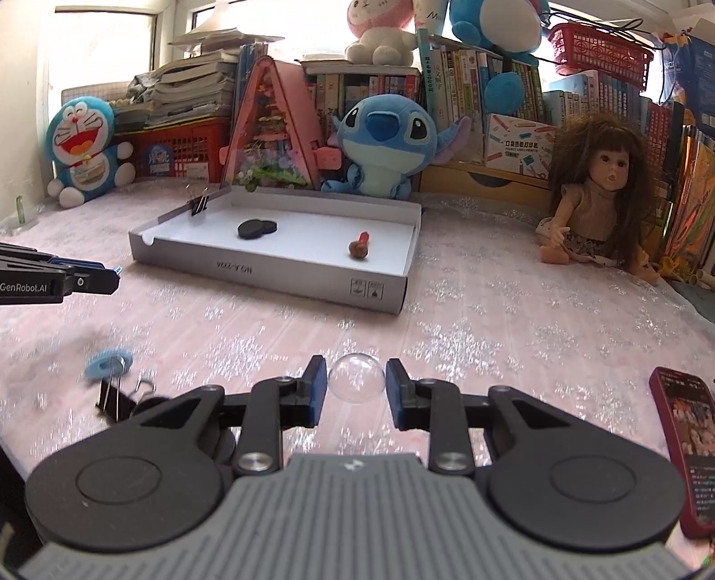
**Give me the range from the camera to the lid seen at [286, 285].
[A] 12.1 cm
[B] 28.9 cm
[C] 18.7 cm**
[B] 28.9 cm

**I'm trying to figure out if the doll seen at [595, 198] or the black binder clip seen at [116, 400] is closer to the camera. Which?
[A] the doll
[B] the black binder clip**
[B] the black binder clip

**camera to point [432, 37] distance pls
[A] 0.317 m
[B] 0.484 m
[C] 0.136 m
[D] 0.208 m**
[B] 0.484 m

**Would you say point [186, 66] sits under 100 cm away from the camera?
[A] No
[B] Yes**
[B] Yes

